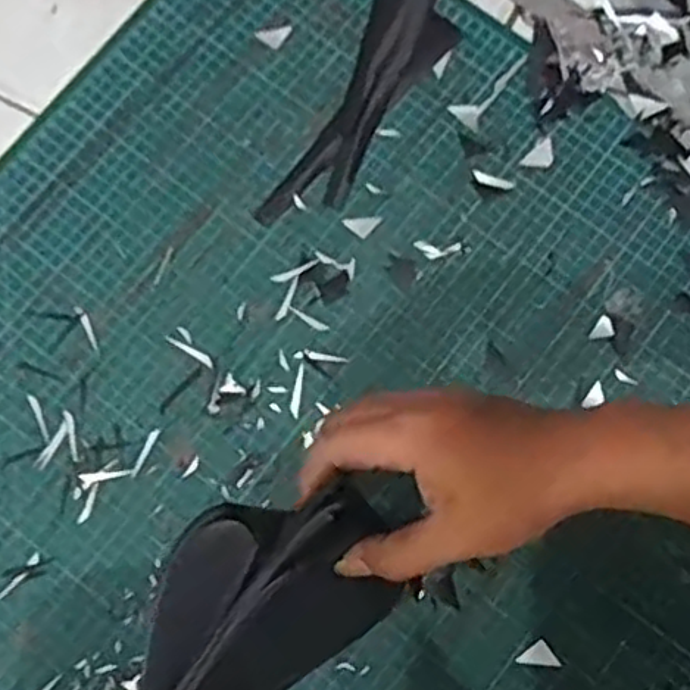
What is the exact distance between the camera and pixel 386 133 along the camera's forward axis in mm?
633

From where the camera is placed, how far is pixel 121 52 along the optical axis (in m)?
0.674

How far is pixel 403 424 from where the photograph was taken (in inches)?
14.55

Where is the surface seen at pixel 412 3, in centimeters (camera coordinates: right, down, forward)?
(5.3, -25.0, 66.0)

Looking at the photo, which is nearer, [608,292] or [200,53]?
[608,292]

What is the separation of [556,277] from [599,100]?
138mm

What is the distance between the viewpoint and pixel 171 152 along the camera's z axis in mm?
649

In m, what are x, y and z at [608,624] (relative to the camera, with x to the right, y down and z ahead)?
(0.167, 0.177, 0.513)

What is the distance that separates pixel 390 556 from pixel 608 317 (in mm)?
271

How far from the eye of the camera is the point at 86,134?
0.661m

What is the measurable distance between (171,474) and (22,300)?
0.163m

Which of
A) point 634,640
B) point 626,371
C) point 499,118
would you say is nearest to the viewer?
point 634,640

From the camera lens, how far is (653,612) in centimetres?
51.0

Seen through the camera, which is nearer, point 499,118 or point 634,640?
point 634,640

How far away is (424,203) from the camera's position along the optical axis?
61.1 cm

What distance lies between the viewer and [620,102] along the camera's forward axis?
615 millimetres

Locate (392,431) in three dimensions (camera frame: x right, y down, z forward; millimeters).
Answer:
(21, 38, 371)

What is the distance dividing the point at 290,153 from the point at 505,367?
8.59 inches

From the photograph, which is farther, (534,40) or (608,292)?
(534,40)

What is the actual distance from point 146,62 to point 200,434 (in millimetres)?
281

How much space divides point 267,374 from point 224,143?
6.88 inches

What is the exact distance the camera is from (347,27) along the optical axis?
662mm

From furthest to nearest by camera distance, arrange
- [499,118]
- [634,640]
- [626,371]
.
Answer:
[499,118] → [626,371] → [634,640]
